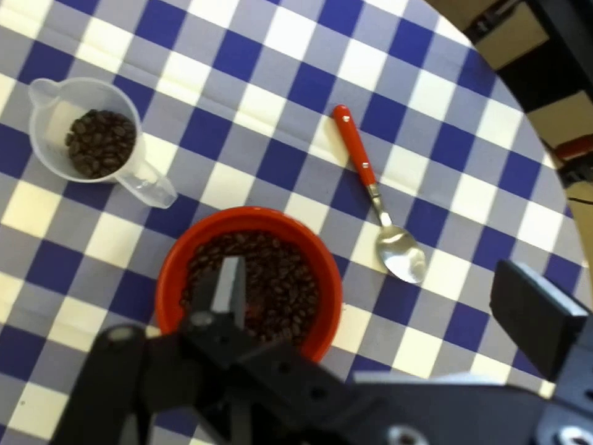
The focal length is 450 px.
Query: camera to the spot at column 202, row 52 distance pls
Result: 44.9 centimetres
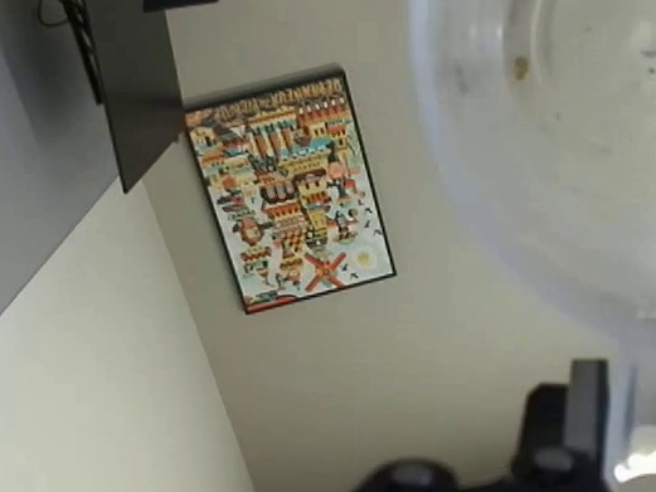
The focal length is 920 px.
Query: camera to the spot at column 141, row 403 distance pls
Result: 295.8 centimetres
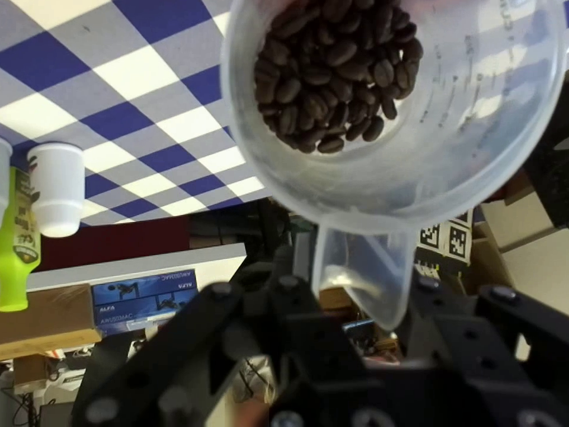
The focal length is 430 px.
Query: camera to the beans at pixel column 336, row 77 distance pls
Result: 18.8 centimetres
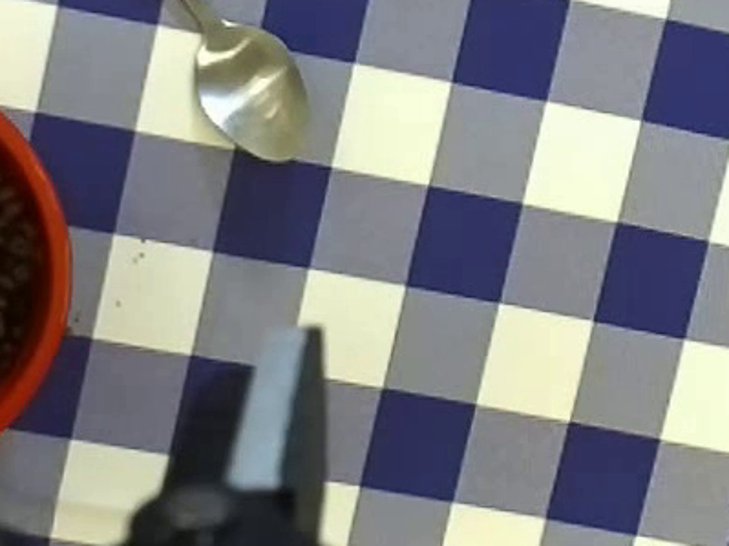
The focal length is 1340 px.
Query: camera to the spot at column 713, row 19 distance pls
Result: 54.8 centimetres
